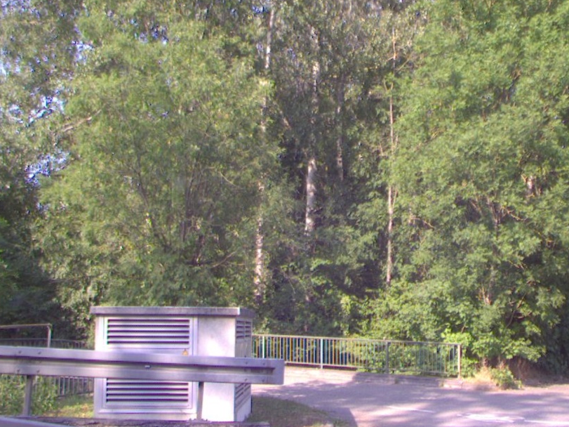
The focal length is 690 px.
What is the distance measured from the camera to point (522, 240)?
18.5 meters

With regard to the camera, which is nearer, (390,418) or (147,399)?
(147,399)

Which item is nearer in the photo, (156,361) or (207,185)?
(156,361)

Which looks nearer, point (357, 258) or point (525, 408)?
point (525, 408)

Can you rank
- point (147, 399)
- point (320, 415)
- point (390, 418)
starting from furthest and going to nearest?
point (390, 418) → point (320, 415) → point (147, 399)

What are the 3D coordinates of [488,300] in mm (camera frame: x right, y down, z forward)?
(6387, 2617, 21018)

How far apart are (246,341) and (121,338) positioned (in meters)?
2.29

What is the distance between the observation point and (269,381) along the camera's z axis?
8.38 meters

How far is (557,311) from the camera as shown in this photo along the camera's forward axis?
21352 mm

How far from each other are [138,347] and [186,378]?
1.98 m

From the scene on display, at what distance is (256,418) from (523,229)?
1023 cm

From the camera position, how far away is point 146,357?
26.8 feet

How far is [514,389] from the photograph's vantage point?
19.4m

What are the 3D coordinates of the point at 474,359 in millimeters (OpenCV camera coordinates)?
(5921, 4331, 20730)

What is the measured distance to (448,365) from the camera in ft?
67.2

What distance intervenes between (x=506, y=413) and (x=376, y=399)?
132 inches

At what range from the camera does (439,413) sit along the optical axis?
1439cm

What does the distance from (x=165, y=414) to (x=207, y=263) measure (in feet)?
14.7

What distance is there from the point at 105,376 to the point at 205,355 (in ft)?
6.81

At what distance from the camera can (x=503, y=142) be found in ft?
57.2

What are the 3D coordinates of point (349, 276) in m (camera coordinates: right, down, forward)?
(2.92, 2.72, 30.65)

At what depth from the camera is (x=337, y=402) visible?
623 inches

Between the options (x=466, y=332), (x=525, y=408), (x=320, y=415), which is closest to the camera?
(x=320, y=415)
